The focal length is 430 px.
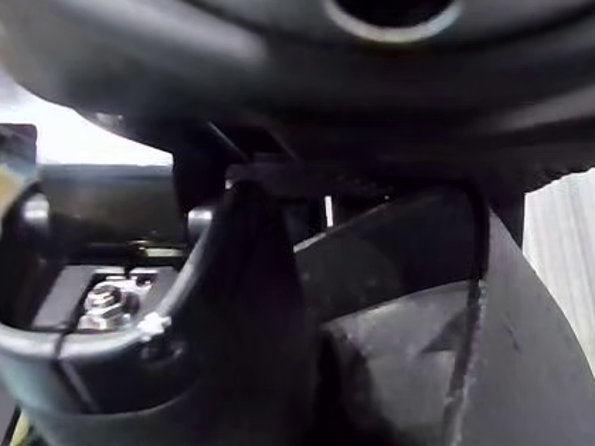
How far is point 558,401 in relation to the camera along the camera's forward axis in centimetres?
5.7

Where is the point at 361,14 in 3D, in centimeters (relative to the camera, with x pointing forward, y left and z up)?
(4.8, -0.7, 2.2)

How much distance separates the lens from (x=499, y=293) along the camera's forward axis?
0.195 feet

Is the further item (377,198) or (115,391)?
(377,198)

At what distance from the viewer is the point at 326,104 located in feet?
0.177

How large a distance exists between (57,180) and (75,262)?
0.012 m

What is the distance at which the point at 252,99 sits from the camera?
5.5 centimetres

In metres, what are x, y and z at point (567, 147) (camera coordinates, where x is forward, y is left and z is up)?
(0.059, -0.039, 0.011)

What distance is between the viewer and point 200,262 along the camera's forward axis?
5.4 centimetres

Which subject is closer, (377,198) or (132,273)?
(132,273)

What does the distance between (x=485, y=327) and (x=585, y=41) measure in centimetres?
3.6

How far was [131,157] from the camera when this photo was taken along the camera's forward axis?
6.3 centimetres

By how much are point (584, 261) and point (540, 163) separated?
2.037 feet

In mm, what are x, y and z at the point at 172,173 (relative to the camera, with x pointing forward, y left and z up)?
(62, 17, 6)

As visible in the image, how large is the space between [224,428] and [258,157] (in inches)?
1.69

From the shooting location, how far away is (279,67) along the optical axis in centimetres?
5.1

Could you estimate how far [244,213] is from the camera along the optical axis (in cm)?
6.4

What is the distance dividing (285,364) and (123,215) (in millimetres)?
31

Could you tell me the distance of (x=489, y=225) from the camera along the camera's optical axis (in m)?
0.068

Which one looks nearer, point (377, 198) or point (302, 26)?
point (302, 26)

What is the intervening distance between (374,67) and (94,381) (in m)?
0.046
